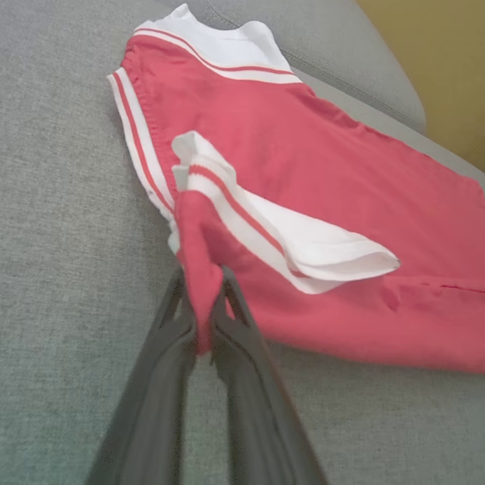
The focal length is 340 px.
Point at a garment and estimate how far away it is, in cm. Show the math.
Location: (300, 200)
Edges: (115, 101), (480, 372)
Size in pixels = sqrt((480 - 115)^2 + (372 - 101)^2) = 455 px
Physical size ≈ 28.6 cm
Depth = focal length * physical size / size in pixels = 340 * 28.6 / 455 = 21.4 cm
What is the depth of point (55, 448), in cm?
11.7
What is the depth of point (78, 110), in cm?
18.7
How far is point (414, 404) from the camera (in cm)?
20.0
